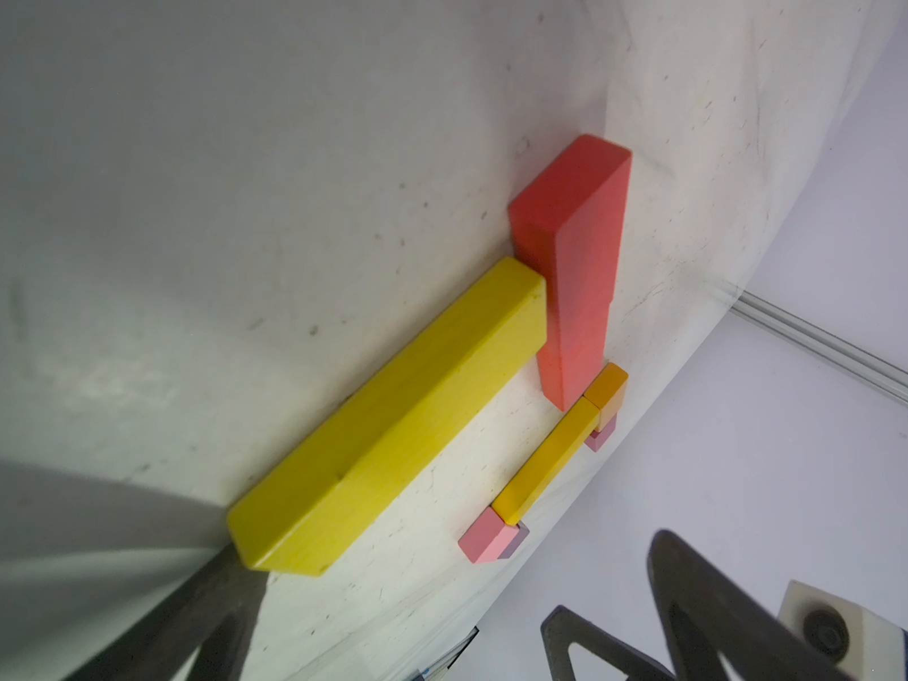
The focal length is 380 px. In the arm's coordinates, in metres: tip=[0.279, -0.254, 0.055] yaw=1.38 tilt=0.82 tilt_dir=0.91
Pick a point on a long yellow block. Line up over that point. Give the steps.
Long yellow block: pixel (325, 492)
Where the gripper would land: (410, 488)
Error right in the image ≈ -0.019 m
Error up in the image ≈ 0.023 m
Image right, in the arm's axes = (cos(yaw), sin(yaw)) = (cos(1.38), sin(1.38)) = (0.190, 0.982)
Image up, in the arm's axes = (-sin(yaw), cos(yaw)) = (-0.982, 0.190)
Move = error right · image right + error up · image up = -0.019 · (0.190, 0.982) + 0.023 · (-0.982, 0.190) = (-0.026, -0.014) m
Goal = tip + move = (0.279, -0.254) + (-0.026, -0.014) = (0.253, -0.268) m
Length of the move = √((-0.026)² + (-0.014)²) = 0.030 m
Already lined up (within 0.02 m)? 0.030 ≥ 0.02, so no
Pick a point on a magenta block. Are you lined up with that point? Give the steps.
Magenta block: pixel (488, 537)
Where the gripper would land: (410, 488)
Error right in the image ≈ 0.044 m
Error up in the image ≈ -0.145 m
Image right, in the arm's axes = (cos(yaw), sin(yaw)) = (cos(1.38), sin(1.38)) = (0.190, 0.982)
Image up, in the arm's axes = (-sin(yaw), cos(yaw)) = (-0.982, 0.190)
Move = error right · image right + error up · image up = 0.044 · (0.190, 0.982) + (-0.145) · (-0.982, 0.190) = (0.151, 0.016) m
Goal = tip + move = (0.279, -0.254) + (0.151, 0.016) = (0.430, -0.238) m
Length of the move = √(0.151² + 0.016²) = 0.152 m
Lined up (within 0.02 m)? 0.152 ≥ 0.02, so no
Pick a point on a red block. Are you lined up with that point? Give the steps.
Red block: pixel (567, 214)
Where the gripper would land: (410, 488)
Error right in the image ≈ 0.051 m
Error up in the image ≈ 0.058 m
Image right, in the arm's axes = (cos(yaw), sin(yaw)) = (cos(1.38), sin(1.38)) = (0.190, 0.982)
Image up, in the arm's axes = (-sin(yaw), cos(yaw)) = (-0.982, 0.190)
Move = error right · image right + error up · image up = 0.051 · (0.190, 0.982) + 0.058 · (-0.982, 0.190) = (-0.047, 0.061) m
Goal = tip + move = (0.279, -0.254) + (-0.047, 0.061) = (0.232, -0.193) m
Length of the move = √((-0.047)² + 0.061²) = 0.077 m
Lined up (within 0.02 m)? 0.077 ≥ 0.02, so no
